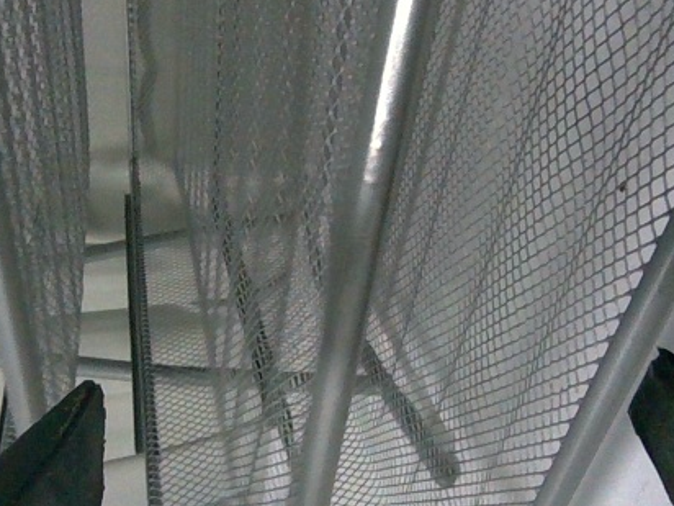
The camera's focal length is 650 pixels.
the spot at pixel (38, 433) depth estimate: 8.3 centimeters
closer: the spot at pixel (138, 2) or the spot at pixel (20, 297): The spot at pixel (20, 297)
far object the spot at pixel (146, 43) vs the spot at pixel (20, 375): The spot at pixel (146, 43)
